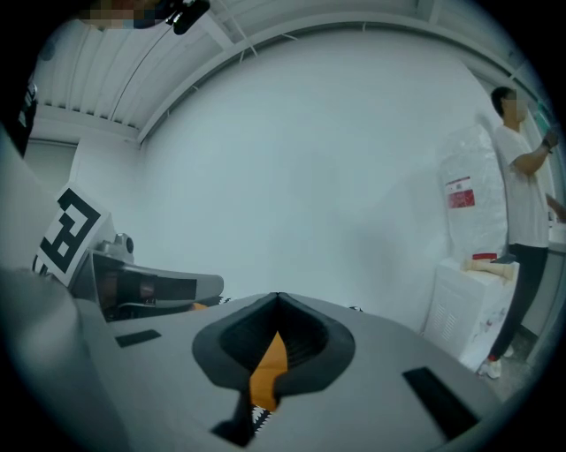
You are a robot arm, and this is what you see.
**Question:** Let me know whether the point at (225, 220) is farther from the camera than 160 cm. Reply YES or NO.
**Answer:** NO.

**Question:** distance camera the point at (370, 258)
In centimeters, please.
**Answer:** 52.1 cm.

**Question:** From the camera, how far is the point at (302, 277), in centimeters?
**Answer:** 63.2 cm.

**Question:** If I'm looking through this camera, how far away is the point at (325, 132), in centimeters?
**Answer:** 57.0 cm.

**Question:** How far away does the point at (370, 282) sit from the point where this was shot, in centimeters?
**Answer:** 52.1 cm.

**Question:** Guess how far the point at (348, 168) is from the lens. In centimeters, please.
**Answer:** 54.4 cm.

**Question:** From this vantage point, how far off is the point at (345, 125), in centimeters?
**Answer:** 53.3 cm.

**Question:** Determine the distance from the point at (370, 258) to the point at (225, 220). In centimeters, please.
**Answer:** 79.7 cm.

